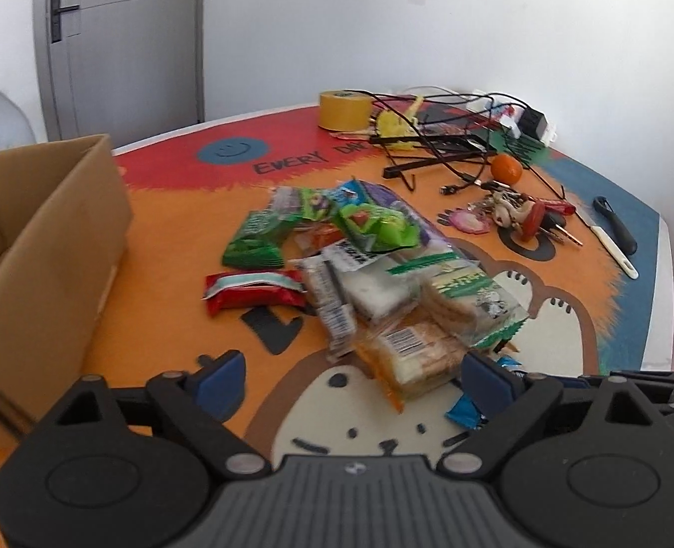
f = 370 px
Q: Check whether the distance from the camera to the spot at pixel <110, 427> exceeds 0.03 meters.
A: yes
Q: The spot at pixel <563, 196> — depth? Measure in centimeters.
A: 43.2 centimeters
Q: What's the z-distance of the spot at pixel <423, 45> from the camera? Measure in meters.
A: 0.765 meters
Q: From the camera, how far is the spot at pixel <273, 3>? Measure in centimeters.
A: 108.6 centimeters
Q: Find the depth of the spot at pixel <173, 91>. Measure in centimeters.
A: 166.1 centimeters
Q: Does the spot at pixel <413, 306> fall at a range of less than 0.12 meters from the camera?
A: no
